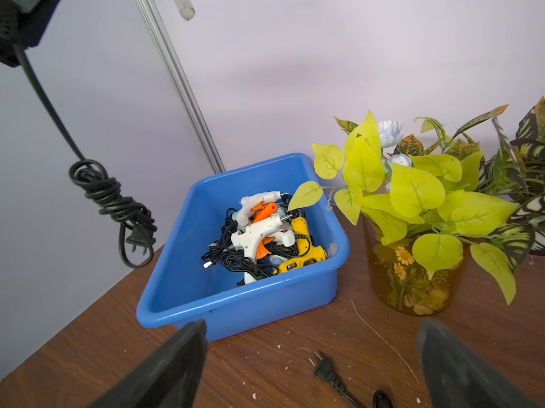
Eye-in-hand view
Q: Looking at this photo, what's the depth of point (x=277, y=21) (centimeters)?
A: I'd estimate 46.5 cm.
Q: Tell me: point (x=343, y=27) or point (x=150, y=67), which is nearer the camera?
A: It looks like point (x=343, y=27) is nearer.
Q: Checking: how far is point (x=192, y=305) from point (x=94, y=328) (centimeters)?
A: My estimate is 36.5 cm.
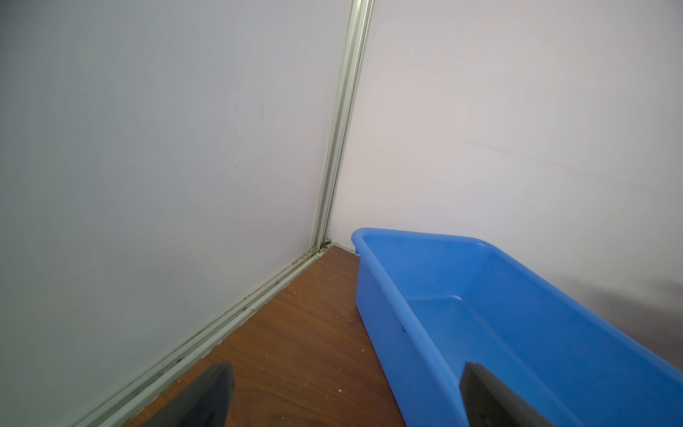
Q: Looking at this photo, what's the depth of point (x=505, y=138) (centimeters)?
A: I'd estimate 43.3 cm.
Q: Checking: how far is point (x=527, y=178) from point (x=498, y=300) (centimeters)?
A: My estimate is 21.5 cm.
